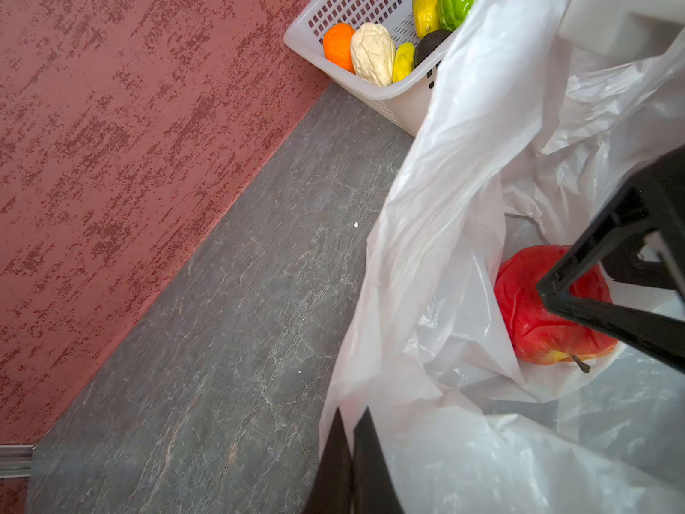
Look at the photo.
Camera distance of the spot at pixel (349, 395), in cm? A rough figure will do. Digits only.
9

Distance of the spot at pixel (169, 21) from the lens, in cm? A rough figure will do. Digits only.
41

What is the true 3D distance from the spot at pixel (51, 176) to the spot at pixel (199, 237), in cm? A rough figure will do. Digits only.
22

Camera-to-spot at pixel (51, 176) range, in cm? A rough figure will do. Digits only.
42

Which of the two, the spot at pixel (199, 237) or the spot at pixel (19, 217), is further from the camera?
spot at pixel (199, 237)

Does the spot at pixel (434, 130) appear deeper in the image than the spot at pixel (248, 190)? Write 1 for yes and 0 for no.
0

How far from the spot at pixel (19, 217) is the spot at pixel (248, 190), in cm? A rough figure will do. Digits only.
31

